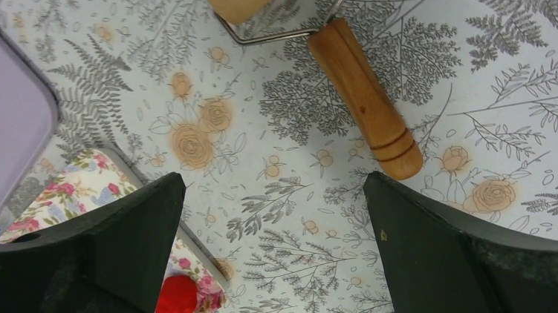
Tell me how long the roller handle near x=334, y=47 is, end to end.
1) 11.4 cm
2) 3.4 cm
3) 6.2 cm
1
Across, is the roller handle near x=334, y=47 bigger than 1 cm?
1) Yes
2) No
1
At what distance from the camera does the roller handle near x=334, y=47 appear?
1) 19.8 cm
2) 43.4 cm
1
